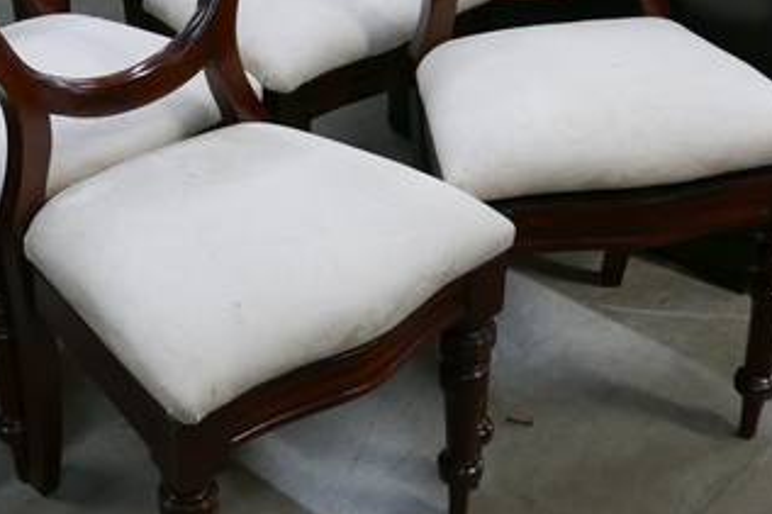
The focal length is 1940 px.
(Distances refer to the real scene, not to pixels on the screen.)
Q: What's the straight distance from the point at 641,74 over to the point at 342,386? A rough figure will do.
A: approximately 0.6m
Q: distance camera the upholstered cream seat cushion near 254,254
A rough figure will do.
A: approximately 1.9m
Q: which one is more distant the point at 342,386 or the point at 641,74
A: the point at 641,74
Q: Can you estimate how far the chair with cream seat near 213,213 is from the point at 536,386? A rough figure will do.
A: approximately 0.7m
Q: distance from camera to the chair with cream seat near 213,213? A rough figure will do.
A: approximately 2.0m
